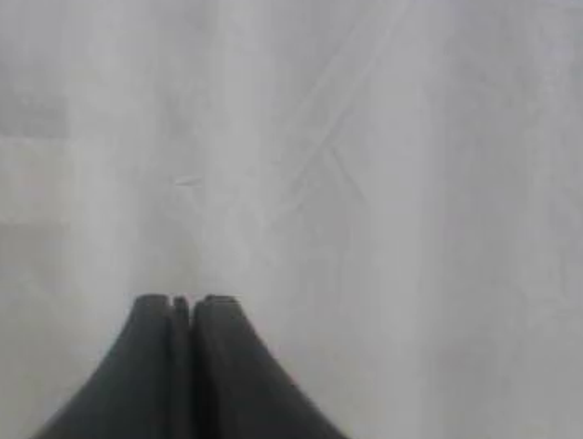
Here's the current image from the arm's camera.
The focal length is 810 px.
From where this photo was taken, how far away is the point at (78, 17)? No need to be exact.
62 cm
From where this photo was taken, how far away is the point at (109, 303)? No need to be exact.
68 cm
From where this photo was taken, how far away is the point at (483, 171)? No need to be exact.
74 cm
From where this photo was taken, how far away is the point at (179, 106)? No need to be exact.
66 cm
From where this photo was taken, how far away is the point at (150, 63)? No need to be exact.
65 cm
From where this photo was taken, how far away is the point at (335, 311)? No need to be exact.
74 cm
